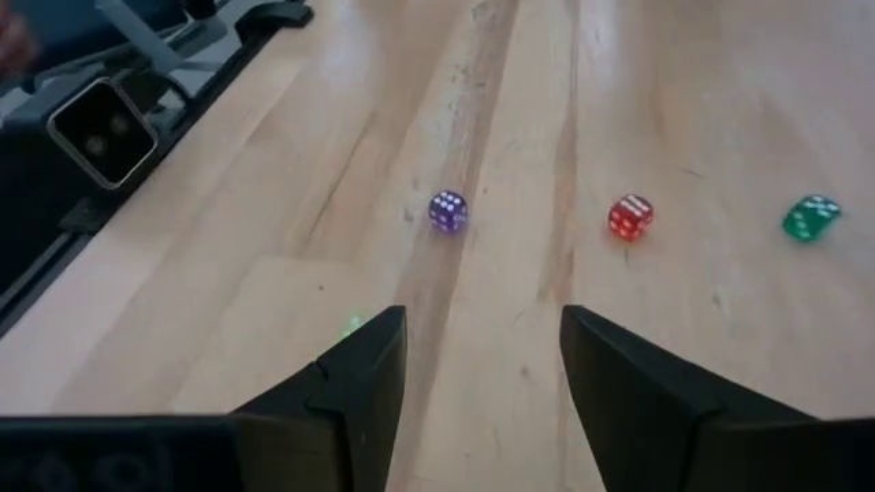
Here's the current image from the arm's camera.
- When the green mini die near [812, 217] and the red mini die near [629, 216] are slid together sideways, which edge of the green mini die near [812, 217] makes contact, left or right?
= left
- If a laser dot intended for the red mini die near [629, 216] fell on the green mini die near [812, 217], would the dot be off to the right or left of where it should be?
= right
